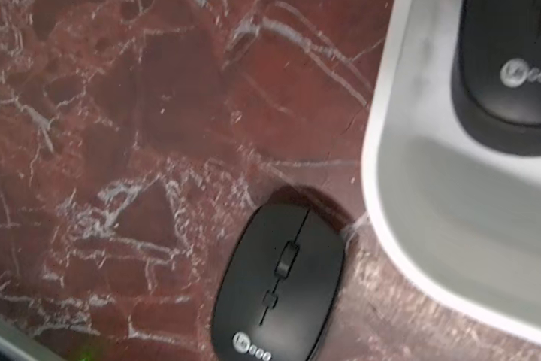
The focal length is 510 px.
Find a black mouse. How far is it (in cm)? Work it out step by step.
Position in the image: (286, 265)
Opposite edges: (223, 277), (329, 313)
Size in the image = sqrt((329 - 223)^2 + (313 - 277)^2) = 112 px
Physical size: about 5.5 cm
Depth = focal length * physical size / size in the image = 510 * 5.5 / 112 = 25.0 cm
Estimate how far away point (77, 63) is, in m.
0.29
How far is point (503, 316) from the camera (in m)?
0.18
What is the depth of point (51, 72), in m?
0.30
